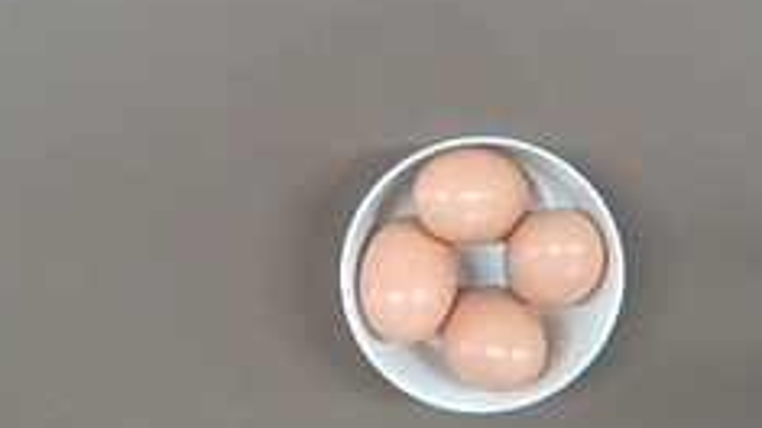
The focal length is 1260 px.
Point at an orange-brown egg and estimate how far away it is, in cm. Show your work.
Position in the image: (494, 342)
Opposite edges: (442, 340), (546, 340)
Size in pixels = 546 − 442 = 104 px
Real size ≈ 4.5 cm
Depth = focal length × real size / size in pixels = 1260 × 4.5 / 104 = 54.5 cm
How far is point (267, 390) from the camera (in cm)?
58.7
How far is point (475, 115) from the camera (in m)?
0.567
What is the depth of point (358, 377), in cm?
58.6
